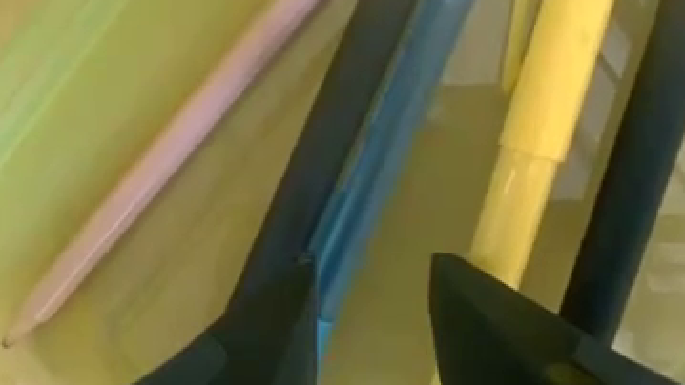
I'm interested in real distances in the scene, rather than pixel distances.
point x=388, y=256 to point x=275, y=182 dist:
3 cm
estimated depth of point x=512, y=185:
11 cm
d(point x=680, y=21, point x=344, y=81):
6 cm
